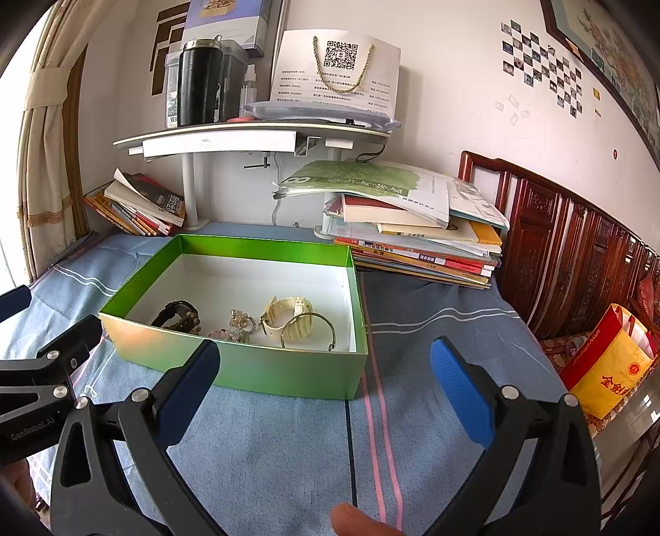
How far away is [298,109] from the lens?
0.317m

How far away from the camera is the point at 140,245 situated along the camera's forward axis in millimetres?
452

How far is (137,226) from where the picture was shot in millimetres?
476

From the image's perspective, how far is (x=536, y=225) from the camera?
586 mm

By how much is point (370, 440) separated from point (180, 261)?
14.52 inches

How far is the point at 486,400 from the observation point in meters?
0.061

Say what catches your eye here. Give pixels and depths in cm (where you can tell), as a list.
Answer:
- metal bangle (307, 330)
- black watch (175, 311): 28.6 cm
- yellow-and-red bag (611, 371)
- cream watch (286, 311): 32.5 cm

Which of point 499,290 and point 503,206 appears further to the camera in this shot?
point 499,290

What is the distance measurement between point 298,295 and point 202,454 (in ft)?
0.843

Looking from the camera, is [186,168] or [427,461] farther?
[186,168]

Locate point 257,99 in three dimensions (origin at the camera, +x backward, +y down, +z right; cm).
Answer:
(-42.4, -34.5, -14.1)

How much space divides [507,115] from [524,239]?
0.378 metres

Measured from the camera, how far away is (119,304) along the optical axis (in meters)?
0.219

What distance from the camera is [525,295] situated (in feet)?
2.224

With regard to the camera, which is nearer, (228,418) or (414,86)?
(228,418)

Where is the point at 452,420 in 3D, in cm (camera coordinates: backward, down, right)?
(-20.4, 15.8, 13.0)

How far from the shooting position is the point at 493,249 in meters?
0.375

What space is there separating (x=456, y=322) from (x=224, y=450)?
33.6 centimetres
